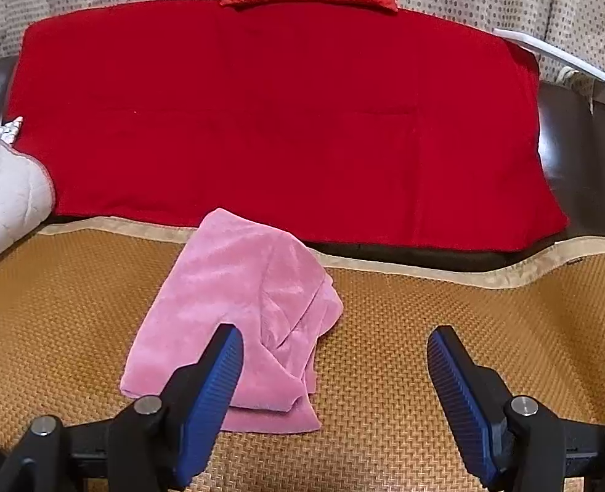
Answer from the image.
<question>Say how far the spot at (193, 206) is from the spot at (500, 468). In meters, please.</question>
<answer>Approximately 0.71 meters.</answer>
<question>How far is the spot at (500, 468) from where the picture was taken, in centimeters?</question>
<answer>Approximately 6 centimeters.</answer>
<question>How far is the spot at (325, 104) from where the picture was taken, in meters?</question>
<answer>Approximately 0.72 meters.</answer>
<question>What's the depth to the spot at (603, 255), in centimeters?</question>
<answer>Approximately 54 centimeters.</answer>
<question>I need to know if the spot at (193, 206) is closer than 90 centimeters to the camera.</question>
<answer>Yes.</answer>
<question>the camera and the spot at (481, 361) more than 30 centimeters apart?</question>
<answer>Yes.</answer>
